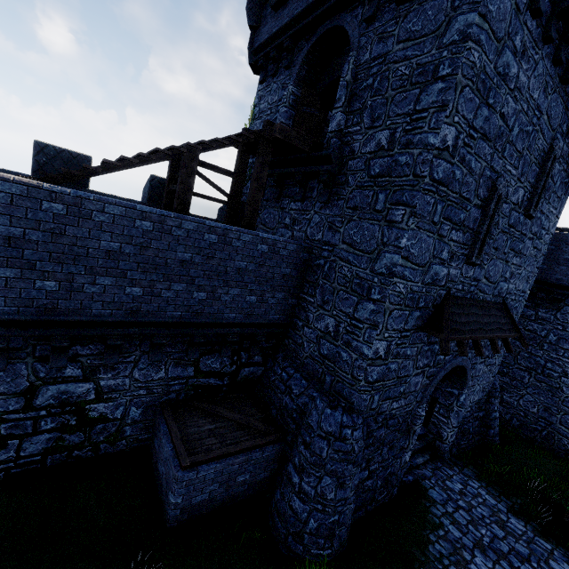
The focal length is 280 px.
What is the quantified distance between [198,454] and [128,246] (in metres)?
5.05

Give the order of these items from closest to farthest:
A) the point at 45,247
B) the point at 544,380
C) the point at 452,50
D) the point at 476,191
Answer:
the point at 45,247 < the point at 452,50 < the point at 476,191 < the point at 544,380

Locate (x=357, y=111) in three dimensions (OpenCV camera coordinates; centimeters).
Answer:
(202, -476, 782)

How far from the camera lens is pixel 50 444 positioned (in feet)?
22.3

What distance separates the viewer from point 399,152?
665cm

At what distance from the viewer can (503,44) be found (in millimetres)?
6199

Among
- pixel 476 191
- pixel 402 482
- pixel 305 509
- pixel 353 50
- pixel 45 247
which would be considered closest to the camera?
pixel 45 247

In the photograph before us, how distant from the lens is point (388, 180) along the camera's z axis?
682cm

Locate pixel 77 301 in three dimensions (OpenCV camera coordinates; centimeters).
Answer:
(-426, 36, 586)

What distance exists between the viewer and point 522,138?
785 cm

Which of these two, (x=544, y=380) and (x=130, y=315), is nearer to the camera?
(x=130, y=315)

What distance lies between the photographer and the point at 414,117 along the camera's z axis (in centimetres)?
641

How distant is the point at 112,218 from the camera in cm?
578

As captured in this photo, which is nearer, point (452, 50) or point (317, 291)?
point (452, 50)

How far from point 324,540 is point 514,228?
34.4 ft

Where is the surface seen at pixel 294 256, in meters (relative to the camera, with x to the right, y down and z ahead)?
(0.31, -0.85, 8.59)

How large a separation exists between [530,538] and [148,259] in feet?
43.3

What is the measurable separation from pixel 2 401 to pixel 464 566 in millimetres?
11408

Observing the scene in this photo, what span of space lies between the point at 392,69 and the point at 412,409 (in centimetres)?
950

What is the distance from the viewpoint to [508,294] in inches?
422

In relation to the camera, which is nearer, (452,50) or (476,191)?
(452,50)

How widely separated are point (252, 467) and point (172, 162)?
8.66m

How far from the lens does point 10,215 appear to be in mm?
4953
